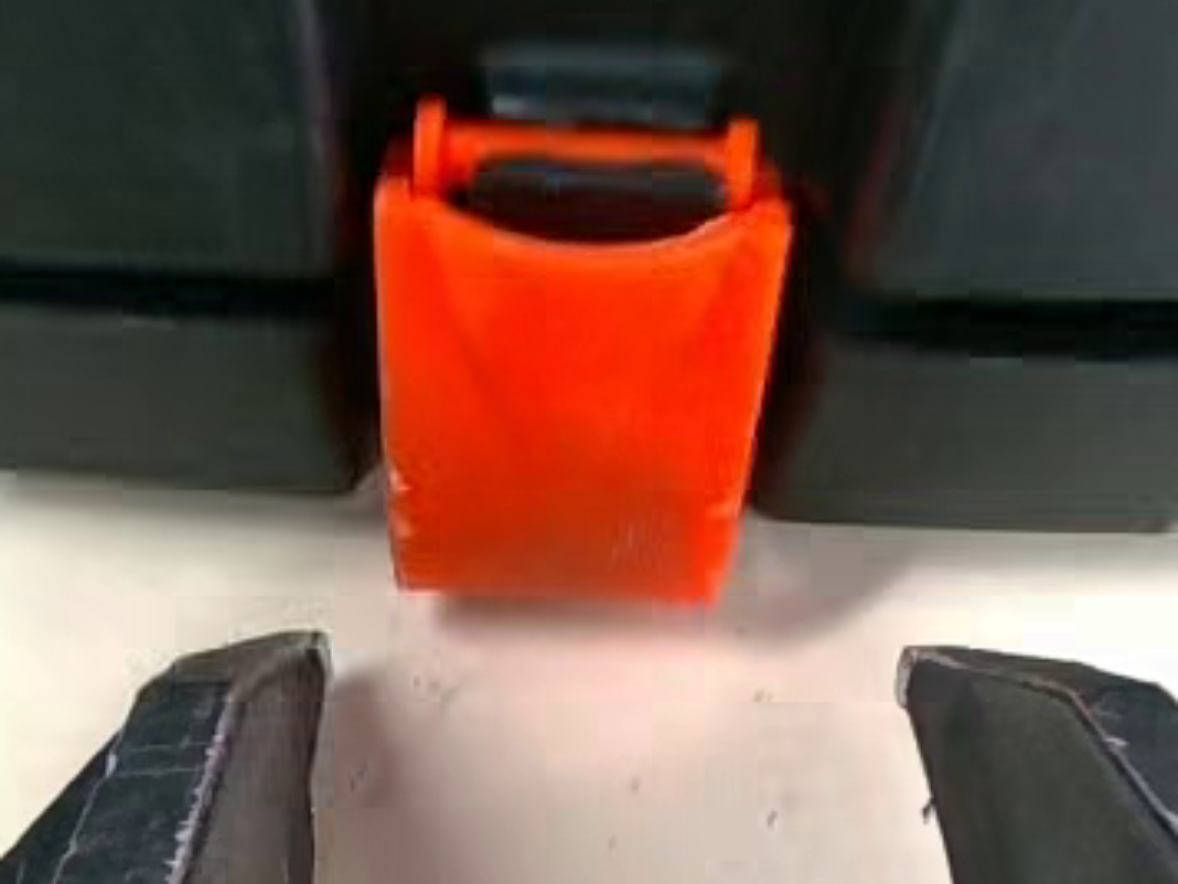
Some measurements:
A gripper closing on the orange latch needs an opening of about 1.0 inches.
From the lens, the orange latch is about 3.4 inches away.
